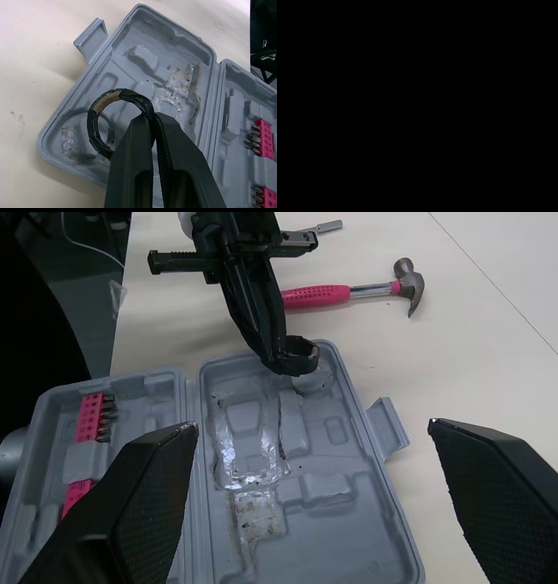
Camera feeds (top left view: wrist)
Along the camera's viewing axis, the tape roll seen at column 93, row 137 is 9.6 cm out.
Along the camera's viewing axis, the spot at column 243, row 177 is 17.0 cm out.
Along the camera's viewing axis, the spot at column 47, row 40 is 17.3 cm out.
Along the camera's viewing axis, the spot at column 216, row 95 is 18.8 cm out.
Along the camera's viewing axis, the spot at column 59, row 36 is 18.0 cm out.
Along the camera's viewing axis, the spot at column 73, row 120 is 13.7 cm out.
